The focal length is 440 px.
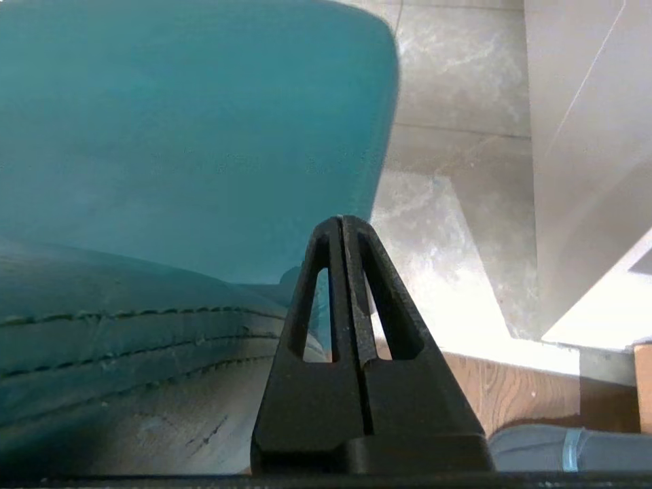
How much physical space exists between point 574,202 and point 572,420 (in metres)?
0.369

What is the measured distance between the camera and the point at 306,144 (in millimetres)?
255

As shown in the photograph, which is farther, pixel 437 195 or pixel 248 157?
pixel 437 195

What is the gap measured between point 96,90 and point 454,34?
50.46 inches

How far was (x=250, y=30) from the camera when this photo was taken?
295 mm

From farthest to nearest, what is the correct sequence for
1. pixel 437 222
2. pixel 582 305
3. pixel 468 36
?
pixel 468 36 > pixel 437 222 > pixel 582 305

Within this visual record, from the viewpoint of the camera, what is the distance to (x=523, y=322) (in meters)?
0.840

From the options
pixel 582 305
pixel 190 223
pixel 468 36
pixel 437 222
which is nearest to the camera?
pixel 190 223

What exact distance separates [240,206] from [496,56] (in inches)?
49.75

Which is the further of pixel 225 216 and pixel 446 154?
pixel 446 154

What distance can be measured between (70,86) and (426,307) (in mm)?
723

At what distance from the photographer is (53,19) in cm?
30.0

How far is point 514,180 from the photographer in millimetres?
1030

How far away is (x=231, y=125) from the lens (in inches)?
10.41

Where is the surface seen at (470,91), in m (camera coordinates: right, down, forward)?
(0.390, -0.413, 1.195)

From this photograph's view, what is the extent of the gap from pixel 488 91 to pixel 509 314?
65.0 cm

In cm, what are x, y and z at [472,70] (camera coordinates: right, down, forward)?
(41.0, -48.7, 123.8)

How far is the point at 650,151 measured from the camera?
0.538 meters

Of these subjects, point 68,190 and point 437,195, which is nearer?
point 68,190

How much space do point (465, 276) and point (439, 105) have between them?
20.21 inches

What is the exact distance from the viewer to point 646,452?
0.571 m

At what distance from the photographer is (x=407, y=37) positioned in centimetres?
132.2

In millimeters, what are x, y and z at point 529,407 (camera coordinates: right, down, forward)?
(349, 281, 759)
